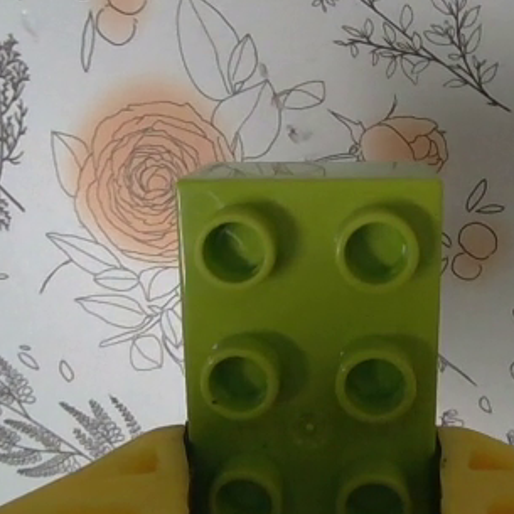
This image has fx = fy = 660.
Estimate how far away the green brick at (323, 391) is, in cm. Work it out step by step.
Actual size: about 3.1 cm
Endpoints: (187, 391), (435, 391)
Apparent size = 435 - 187 = 248 px
Depth = focal length * actual size / apparent size = 660 * 3.1 / 248 = 8.2 cm
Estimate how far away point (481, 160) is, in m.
0.145
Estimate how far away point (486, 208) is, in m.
0.146
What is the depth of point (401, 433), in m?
0.082
